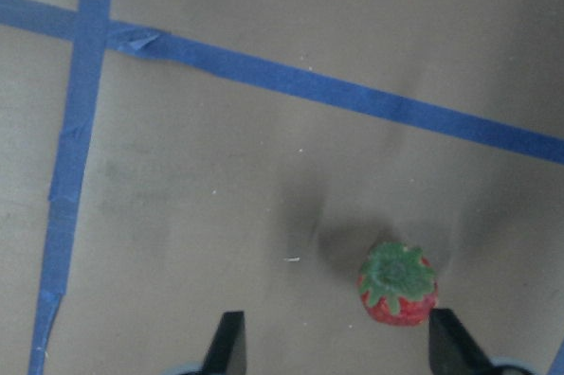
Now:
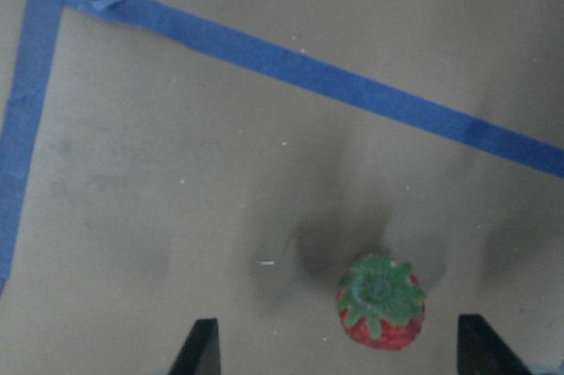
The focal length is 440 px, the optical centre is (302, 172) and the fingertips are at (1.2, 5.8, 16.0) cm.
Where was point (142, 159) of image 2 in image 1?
[178, 175]
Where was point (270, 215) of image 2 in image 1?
[293, 216]
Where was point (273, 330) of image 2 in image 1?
[303, 322]
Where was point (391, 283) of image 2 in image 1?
[405, 265]
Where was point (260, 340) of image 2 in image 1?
[292, 332]
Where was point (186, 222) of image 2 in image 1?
[219, 228]
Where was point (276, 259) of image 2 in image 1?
[301, 255]
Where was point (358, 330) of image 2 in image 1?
[380, 309]
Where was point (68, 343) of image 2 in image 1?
[120, 349]
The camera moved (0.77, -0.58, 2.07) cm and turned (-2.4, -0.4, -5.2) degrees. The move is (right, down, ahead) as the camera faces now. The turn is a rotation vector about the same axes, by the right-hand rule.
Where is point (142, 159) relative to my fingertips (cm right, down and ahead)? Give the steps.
In image 1: (178, 175)
Lens distortion: small
Without the rotation = (178, 175) rotated by (2.4, 0.4, 5.2) degrees = (182, 145)
Shift in x = 182 - 142 = 40 px
Pixels from centre = 182 - 302 = -120 px
Depth = (focal length × move right - pixels from centre × move ahead) / shift = (440 × 0.77 - (-120) × 2.07) / 40 = (338.8 - (-248.4)) / 40 = 587.2 / 40 = 14.7 cm
Right of the camera = (x - centre x) × depth / focal length = (142 - 302) × 14.7 / 440 = -5.3 cm
Down from the camera = (y - centre y) × depth / focal length = (159 - 172) × 14.7 / 440 = -0.4 cm
From the fingertips = (right, down, depth) - fingertips = (-5.3, -0.4, 14.7) - (1.2, 5.8, 16.0) = (-6.5, -6.2, -1.3) cm
Between the fingers? no
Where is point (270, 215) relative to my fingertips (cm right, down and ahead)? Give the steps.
In image 1: (293, 216)
Lens distortion: small
Without the rotation = (293, 216) rotated by (2.4, 0.4, 5.2) degrees = (293, 197)
Shift in x = 293 - 270 = 23 px
Pixels from centre = 293 - 302 = -9 px
Depth = (focal length × move right - pixels from centre × move ahead) / shift = (440 × 0.77 - (-9) × 2.07) / 23 = (338.8 - (-18.63)) / 23 = 357.43 / 23 = 15.5 cm
Right of the camera = (x - centre x) × depth / focal length = (270 - 302) × 15.5 / 440 = -1.1 cm
Down from the camera = (y - centre y) × depth / focal length = (215 - 172) × 15.5 / 440 = 1.5 cm
From the fingertips = (right, down, depth) - fingertips = (-1.1, 1.5, 15.5) - (1.2, 5.8, 16.0) = (-2.3, -4.3, -0.5) cm
Between the fingers? no
